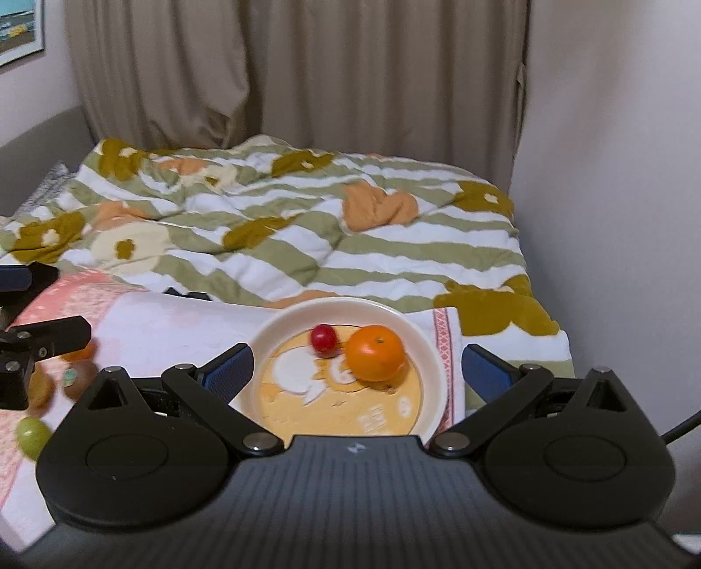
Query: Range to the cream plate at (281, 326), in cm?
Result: 34.3
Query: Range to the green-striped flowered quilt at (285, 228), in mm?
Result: 769
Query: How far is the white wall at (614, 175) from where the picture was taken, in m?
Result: 0.540
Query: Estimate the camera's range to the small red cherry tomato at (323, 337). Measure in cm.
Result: 33.0
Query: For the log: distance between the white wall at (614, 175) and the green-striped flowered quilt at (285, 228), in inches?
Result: 31.1
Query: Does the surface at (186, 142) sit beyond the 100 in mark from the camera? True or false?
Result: false
